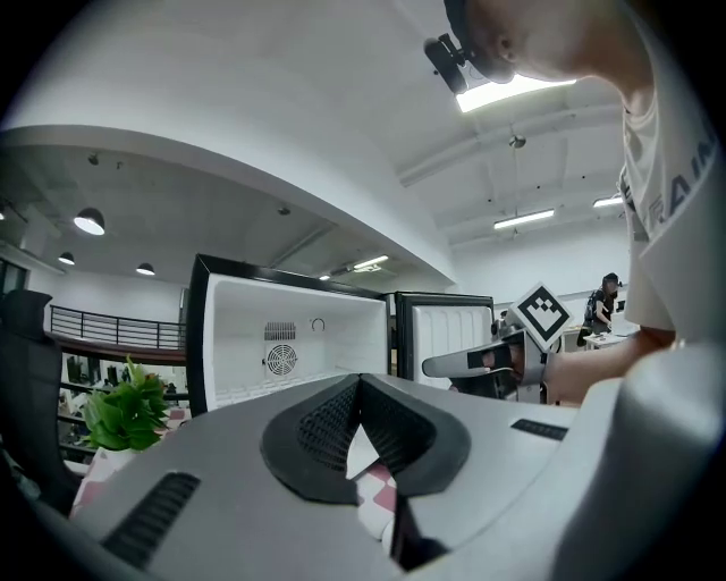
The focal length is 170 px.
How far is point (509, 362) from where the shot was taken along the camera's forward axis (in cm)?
15.0

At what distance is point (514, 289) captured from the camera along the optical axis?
3219 mm

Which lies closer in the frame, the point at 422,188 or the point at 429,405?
the point at 429,405

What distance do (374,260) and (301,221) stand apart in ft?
7.550

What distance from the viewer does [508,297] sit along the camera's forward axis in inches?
130.01

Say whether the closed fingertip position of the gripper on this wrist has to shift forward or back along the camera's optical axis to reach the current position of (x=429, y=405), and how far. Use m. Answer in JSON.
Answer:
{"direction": "back", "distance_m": 0.045}

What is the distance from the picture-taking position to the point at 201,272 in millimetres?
163

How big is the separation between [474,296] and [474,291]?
4.211 metres

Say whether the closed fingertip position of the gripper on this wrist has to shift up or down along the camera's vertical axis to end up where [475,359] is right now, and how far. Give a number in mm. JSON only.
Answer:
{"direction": "down", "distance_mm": 24}

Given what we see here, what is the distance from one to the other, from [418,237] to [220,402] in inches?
118.87

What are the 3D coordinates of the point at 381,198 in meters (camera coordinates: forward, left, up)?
(2.090, -0.295, 1.233)

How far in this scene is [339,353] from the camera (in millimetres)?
512

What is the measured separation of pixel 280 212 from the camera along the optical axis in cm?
260.7

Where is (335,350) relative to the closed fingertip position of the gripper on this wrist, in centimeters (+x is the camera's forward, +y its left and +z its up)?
(41.5, 8.4, -13.3)

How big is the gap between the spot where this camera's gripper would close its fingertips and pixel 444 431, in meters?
0.066

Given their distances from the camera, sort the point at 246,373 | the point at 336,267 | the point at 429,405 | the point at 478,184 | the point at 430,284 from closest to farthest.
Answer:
the point at 429,405 < the point at 246,373 < the point at 478,184 < the point at 430,284 < the point at 336,267

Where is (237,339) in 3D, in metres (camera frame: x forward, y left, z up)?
(0.346, 0.285, -0.114)

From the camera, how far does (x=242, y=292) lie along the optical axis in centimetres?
21.9

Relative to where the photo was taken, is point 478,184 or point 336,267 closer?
point 478,184

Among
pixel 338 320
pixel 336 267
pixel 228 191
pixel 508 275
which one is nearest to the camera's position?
pixel 338 320

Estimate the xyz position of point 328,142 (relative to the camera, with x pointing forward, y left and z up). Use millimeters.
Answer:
(1488, 331, 1603)

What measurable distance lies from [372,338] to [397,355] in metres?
0.079

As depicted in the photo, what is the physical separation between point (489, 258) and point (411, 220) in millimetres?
2646

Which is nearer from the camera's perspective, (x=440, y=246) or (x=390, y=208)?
(x=390, y=208)

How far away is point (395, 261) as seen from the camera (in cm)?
464.4

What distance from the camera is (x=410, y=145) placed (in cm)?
207.5

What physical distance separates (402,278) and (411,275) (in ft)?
1.023
